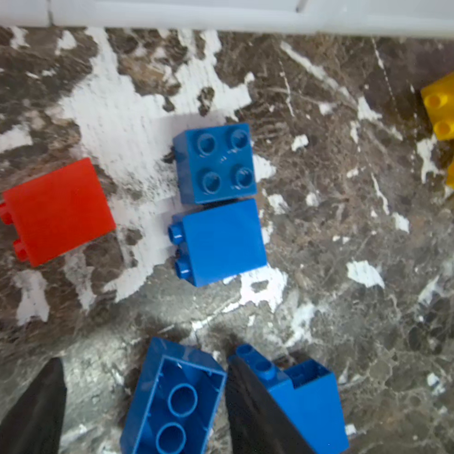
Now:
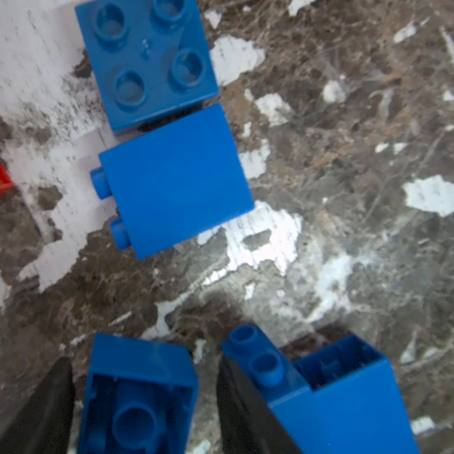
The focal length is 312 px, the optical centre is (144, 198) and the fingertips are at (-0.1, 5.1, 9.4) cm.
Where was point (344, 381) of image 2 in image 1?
[307, 386]
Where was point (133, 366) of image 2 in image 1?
[188, 357]
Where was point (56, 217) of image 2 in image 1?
[135, 250]
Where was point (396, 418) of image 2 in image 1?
[336, 417]
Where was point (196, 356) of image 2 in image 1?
[215, 360]
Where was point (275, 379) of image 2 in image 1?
[269, 375]
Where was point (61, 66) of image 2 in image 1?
[156, 153]
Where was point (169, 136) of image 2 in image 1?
[225, 213]
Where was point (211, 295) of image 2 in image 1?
[227, 320]
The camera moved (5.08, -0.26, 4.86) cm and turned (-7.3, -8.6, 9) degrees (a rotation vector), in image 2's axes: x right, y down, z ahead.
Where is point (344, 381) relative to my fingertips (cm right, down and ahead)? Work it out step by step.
In image 1: (307, 386)
Lens distortion: small, but non-square pixels can throw off triangulation
Depth ≈ 9.9 cm
Right of the camera ≈ 6.4 cm
Down from the camera ≈ 5.5 cm
Offset = (right, down, depth) − fingertips = (6.4, 5.5, 9.9) − (-0.1, 5.1, 9.4) = (6.5, 0.4, 0.5) cm
Between the fingers? no
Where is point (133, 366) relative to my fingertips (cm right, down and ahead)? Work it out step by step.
In image 1: (188, 357)
Lens distortion: small
Without the rotation = (188, 357) rotated by (7.3, 8.6, -9) degrees = (255, 303)
Shift in x = 255 − 133 = 122 px
Pixels from centre = 255 − 144 = 111 px
Depth = (focal length × move right − pixels from centre × move ahead) / shift = (312 × 5.08 − 111 × 4.86) / 122 = (1584.96 − 539.46) / 122 = 1045.5 / 122 = 8.6 cm
Right of the camera ≈ -0.3 cm
Down from the camera ≈ 4.3 cm
Offset = (right, down, depth) − fingertips = (-0.3, 4.3, 8.6) − (-0.1, 5.1, 9.4) = (-0.2, -0.8, -0.8) cm
Between the fingers? maybe
